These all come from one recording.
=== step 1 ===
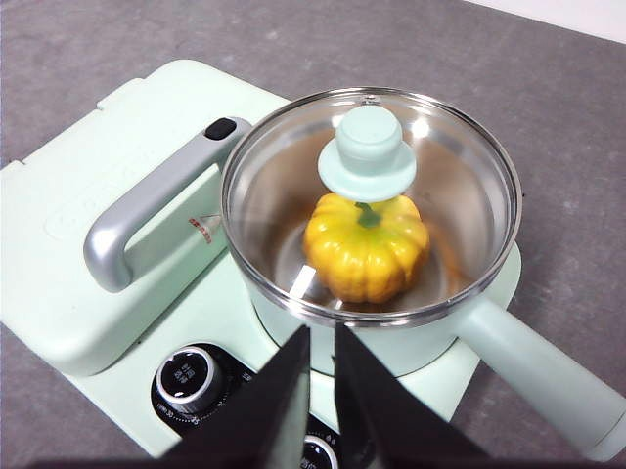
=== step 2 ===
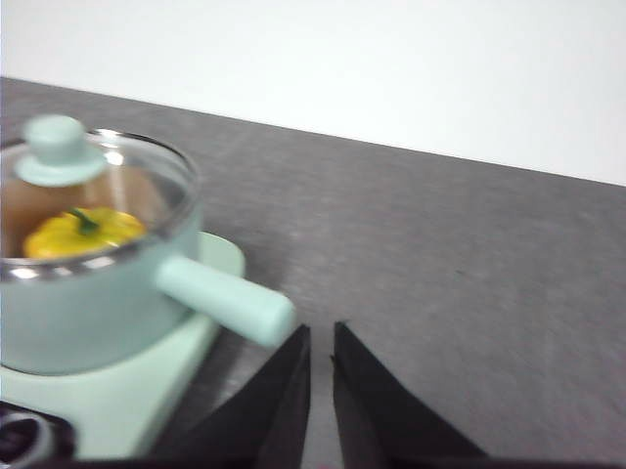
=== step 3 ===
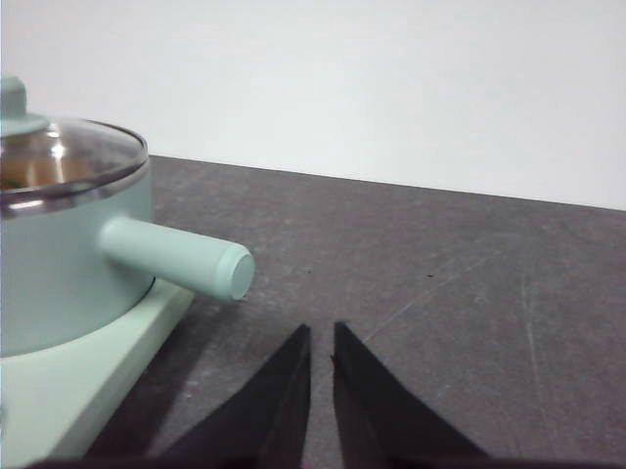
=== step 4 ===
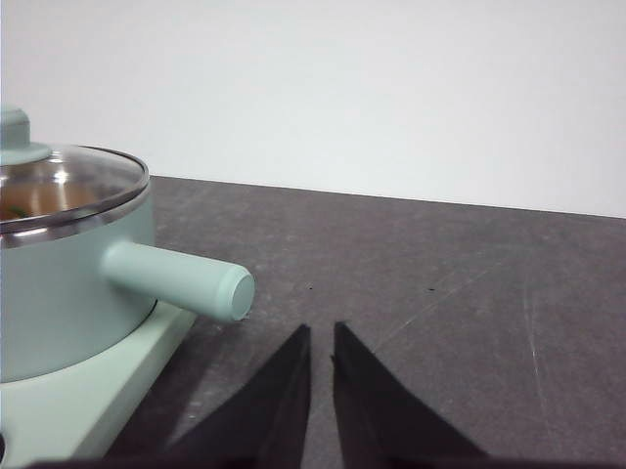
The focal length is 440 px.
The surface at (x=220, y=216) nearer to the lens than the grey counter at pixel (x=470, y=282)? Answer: nope
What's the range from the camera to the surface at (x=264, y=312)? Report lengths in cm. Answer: approximately 41.3 cm
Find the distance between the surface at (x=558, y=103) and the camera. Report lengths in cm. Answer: approximately 65.8 cm
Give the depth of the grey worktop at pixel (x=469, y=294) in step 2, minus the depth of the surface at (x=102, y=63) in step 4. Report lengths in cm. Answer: -26.9 cm
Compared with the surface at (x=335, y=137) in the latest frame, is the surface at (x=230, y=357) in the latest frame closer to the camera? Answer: yep
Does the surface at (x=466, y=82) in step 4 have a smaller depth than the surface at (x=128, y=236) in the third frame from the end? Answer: nope
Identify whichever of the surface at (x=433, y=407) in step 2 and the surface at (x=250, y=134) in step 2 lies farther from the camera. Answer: the surface at (x=250, y=134) in step 2
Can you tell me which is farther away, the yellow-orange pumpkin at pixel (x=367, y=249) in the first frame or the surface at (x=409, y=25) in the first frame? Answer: the surface at (x=409, y=25) in the first frame
